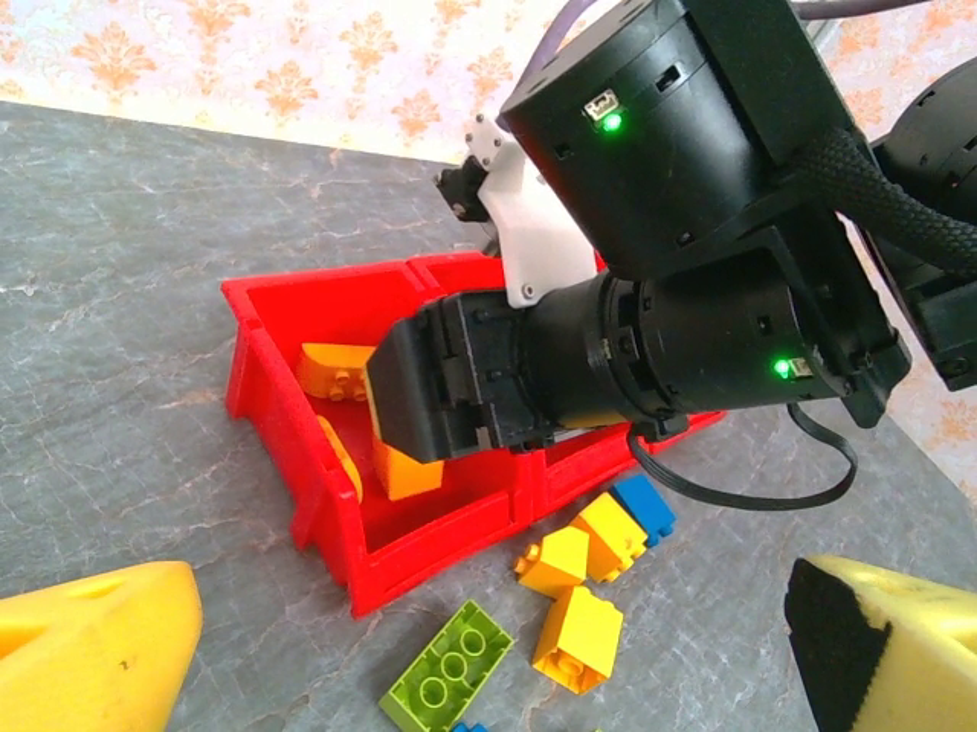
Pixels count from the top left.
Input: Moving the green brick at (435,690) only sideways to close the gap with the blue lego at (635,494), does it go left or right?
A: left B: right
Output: B
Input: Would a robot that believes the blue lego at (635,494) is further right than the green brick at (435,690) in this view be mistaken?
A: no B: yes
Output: A
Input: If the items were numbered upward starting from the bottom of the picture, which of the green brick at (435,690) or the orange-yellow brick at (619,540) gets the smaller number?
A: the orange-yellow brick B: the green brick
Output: B
